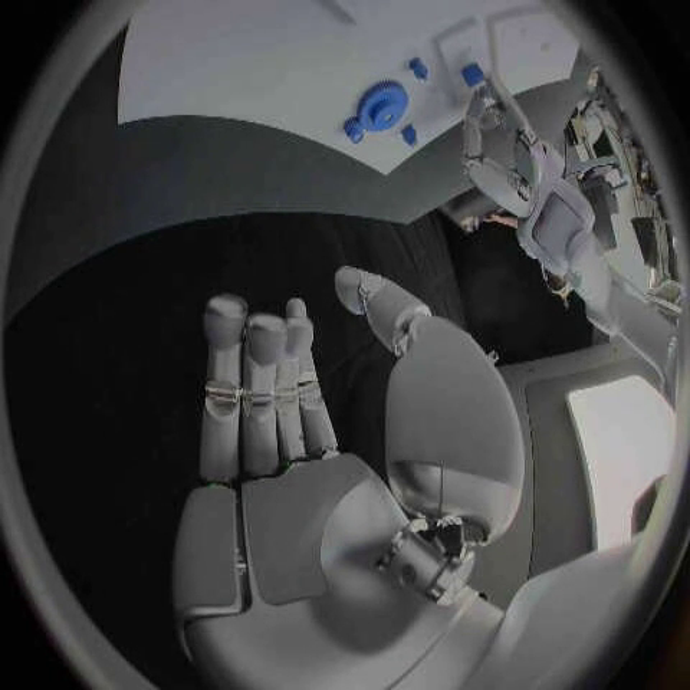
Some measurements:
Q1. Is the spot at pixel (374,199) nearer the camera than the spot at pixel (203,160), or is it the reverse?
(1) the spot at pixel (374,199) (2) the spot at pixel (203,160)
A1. (2)

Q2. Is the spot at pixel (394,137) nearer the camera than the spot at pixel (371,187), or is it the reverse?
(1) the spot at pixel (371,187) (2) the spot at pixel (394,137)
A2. (2)

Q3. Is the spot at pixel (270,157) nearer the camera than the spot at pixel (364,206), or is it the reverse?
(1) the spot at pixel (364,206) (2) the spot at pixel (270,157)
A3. (2)

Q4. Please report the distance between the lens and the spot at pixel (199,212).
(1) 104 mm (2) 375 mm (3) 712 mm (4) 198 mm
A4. (4)

